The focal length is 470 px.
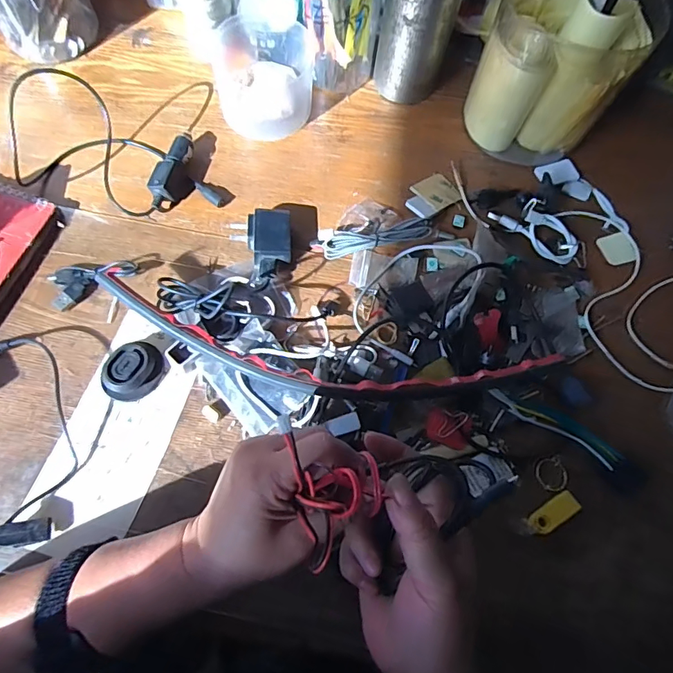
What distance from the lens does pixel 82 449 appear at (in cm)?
34.4

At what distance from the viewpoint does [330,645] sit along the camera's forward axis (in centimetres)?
31.5

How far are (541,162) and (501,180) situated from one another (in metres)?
0.053

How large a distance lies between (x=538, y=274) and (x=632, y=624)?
0.279 m

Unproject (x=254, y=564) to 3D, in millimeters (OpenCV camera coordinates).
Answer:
(-43, 118, 233)

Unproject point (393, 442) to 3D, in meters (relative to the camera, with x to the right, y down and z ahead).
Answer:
(0.035, 0.065, 0.284)

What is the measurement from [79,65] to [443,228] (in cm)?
42.1

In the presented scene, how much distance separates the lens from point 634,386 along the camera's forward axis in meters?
0.390

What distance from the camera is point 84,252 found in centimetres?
42.0

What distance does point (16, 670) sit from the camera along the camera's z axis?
250 millimetres

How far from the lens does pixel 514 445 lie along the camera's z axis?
0.374 metres

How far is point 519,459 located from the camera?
0.370 m

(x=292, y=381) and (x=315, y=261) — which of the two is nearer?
(x=292, y=381)

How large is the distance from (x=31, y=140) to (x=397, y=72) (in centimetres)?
36.9

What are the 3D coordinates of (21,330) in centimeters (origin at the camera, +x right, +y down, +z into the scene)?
(-27.1, -0.5, 38.9)

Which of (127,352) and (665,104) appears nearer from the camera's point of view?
(127,352)

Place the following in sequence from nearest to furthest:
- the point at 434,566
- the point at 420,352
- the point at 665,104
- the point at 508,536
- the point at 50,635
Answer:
the point at 434,566 < the point at 50,635 < the point at 508,536 < the point at 420,352 < the point at 665,104

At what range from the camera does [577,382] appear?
1.294ft

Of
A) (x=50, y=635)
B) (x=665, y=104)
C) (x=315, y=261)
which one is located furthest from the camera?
(x=665, y=104)

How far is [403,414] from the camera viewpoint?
0.380m

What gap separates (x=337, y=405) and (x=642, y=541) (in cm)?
24.8

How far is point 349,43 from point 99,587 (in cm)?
49.3

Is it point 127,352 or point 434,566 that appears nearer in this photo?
point 434,566
